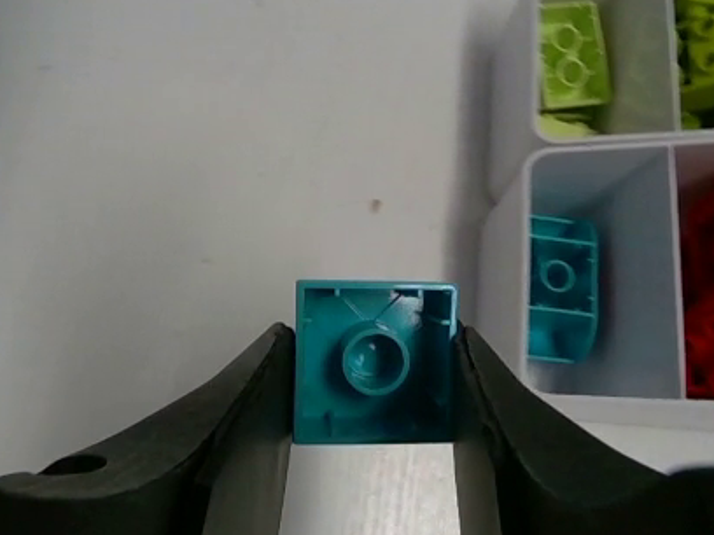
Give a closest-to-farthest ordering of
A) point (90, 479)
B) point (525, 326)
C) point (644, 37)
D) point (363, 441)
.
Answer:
point (90, 479) < point (363, 441) < point (525, 326) < point (644, 37)

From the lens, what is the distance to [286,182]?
0.32m

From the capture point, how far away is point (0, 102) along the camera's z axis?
319 millimetres

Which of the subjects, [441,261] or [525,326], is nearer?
[525,326]

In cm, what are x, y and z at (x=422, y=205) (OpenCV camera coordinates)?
(3.1, -2.9, 32.4)

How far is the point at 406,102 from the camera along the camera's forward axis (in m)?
0.34

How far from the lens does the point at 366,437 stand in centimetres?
13.2

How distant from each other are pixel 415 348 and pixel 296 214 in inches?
7.51

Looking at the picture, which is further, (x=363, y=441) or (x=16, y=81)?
(x=16, y=81)

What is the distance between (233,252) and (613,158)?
165 millimetres

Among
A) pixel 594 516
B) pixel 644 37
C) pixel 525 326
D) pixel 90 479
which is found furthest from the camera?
pixel 644 37

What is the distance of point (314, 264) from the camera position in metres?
0.31

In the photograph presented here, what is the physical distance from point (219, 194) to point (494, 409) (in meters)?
0.24

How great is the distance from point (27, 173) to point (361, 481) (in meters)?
0.20

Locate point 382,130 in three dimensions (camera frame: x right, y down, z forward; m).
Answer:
(0.013, -0.067, 0.333)

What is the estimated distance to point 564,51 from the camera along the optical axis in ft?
0.98

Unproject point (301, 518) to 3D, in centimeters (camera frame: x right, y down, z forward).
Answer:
(-2.2, 10.2, 28.0)

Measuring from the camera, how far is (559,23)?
0.31 meters

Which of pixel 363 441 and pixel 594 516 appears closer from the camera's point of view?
pixel 594 516

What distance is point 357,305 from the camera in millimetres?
134

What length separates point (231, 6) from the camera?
1.132ft

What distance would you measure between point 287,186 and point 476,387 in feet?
0.74

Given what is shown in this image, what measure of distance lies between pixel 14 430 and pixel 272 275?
0.12 m
